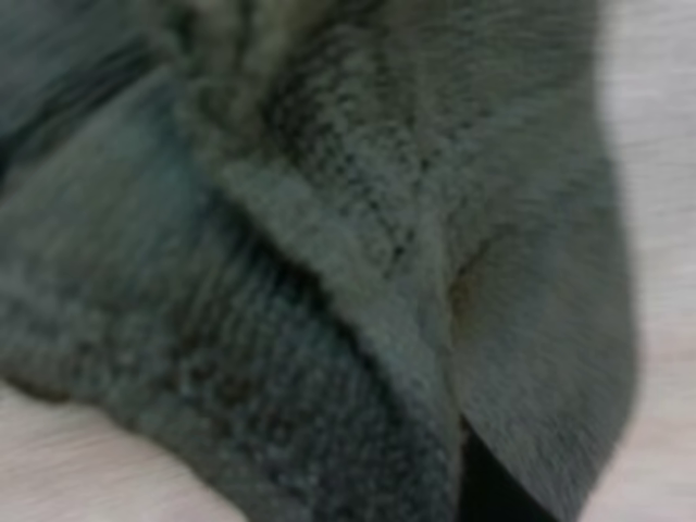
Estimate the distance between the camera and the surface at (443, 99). Along the camera's viewing axis, the surface at (443, 99) is 4.9 inches out.
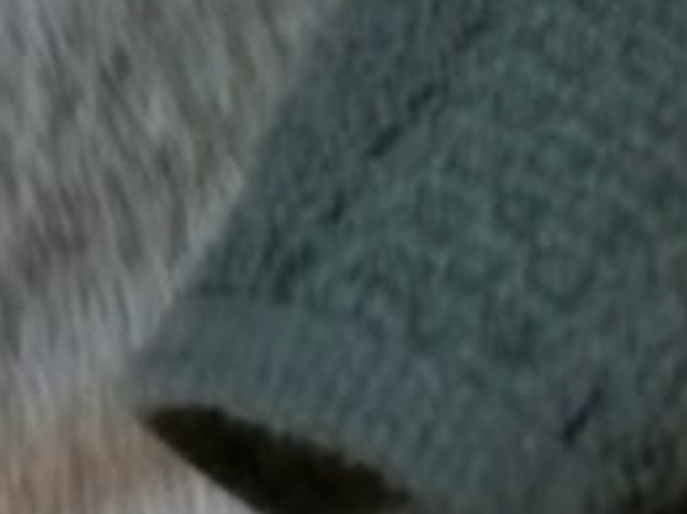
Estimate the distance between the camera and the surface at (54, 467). Along the camera's viewing axis, the surface at (54, 467) is 9.1 inches out.
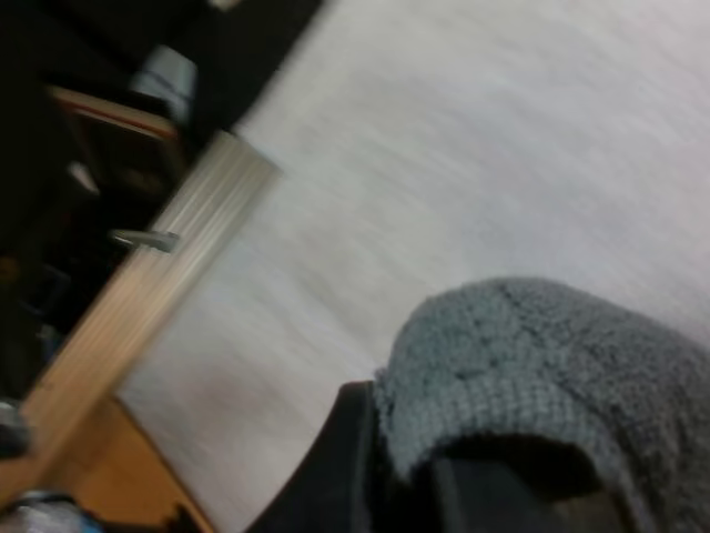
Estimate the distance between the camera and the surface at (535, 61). Along the camera's viewing axis, the surface at (535, 61) is 20.7 inches out.
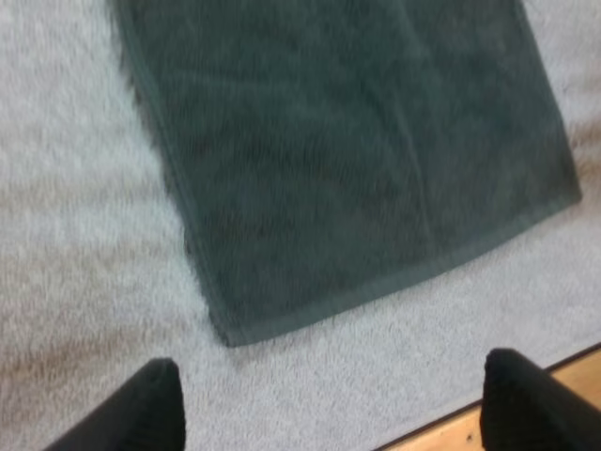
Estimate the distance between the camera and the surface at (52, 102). Along the camera's viewing axis, the surface at (52, 102) is 10.7 inches out.
